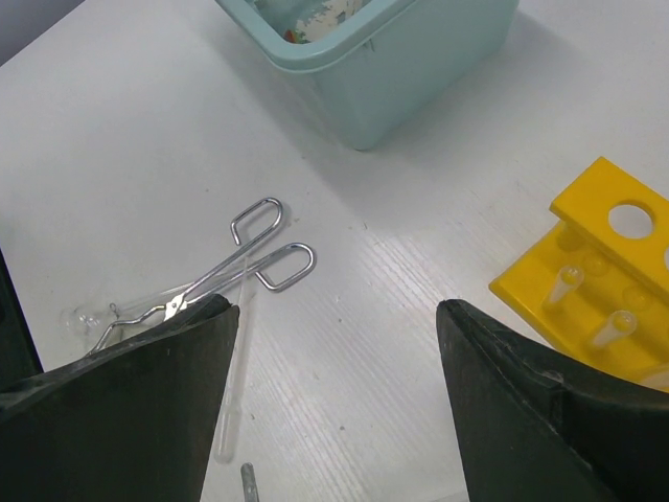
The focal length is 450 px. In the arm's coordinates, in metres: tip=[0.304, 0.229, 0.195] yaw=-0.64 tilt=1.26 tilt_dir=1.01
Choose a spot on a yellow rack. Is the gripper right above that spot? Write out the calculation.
Yellow rack: pixel (655, 283)
Where the gripper would land: (407, 369)
Error right in the picture ≈ 0.133 m
Error up in the picture ≈ 0.027 m
Picture right, in the arm's axes = (cos(yaw), sin(yaw)) = (cos(-0.64), sin(-0.64)) = (0.802, -0.597)
Picture up, in the arm's axes = (-sin(yaw), cos(yaw)) = (0.597, 0.802)
Move = error right × picture right + error up × picture up = 0.133 × (0.802, -0.597) + 0.027 × (0.597, 0.802) = (0.123, -0.058) m
Goal = tip + move = (0.304, 0.229) + (0.123, -0.058) = (0.427, 0.171) m
Length of the move = √(0.123² + (-0.058)²) = 0.136 m
Lined up (within 0.02 m)? 0.136 ≥ 0.02, so no
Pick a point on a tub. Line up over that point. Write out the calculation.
Tub: pixel (406, 63)
Where the gripper would land: (407, 369)
Error right in the picture ≈ 0.020 m
Error up in the picture ≈ 0.194 m
Picture right, in the arm's axes = (cos(yaw), sin(yaw)) = (cos(-0.64), sin(-0.64)) = (0.802, -0.597)
Picture up, in the arm's axes = (-sin(yaw), cos(yaw)) = (0.597, 0.802)
Move = error right × picture right + error up × picture up = 0.020 × (0.802, -0.597) + 0.194 × (0.597, 0.802) = (0.132, 0.144) m
Goal = tip + move = (0.304, 0.229) + (0.132, 0.144) = (0.436, 0.373) m
Length of the move = √(0.132² + 0.144²) = 0.195 m
Lined up before moving (within 0.02 m)? 0.195 ≥ 0.02, so no
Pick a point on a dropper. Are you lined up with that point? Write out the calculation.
Dropper: pixel (236, 388)
Where the gripper would land: (407, 369)
Error right in the picture ≈ -0.132 m
Error up in the picture ≈ -0.010 m
Picture right, in the arm's axes = (cos(yaw), sin(yaw)) = (cos(-0.64), sin(-0.64)) = (0.802, -0.597)
Picture up, in the arm's axes = (-sin(yaw), cos(yaw)) = (0.597, 0.802)
Move = error right × picture right + error up × picture up = -0.132 × (0.802, -0.597) + (-0.010) × (0.597, 0.802) = (-0.112, 0.071) m
Goal = tip + move = (0.304, 0.229) + (-0.112, 0.071) = (0.192, 0.300) m
Length of the move = √((-0.112)² + 0.071²) = 0.133 m
Lined up (within 0.02 m)? 0.133 ≥ 0.02, so no
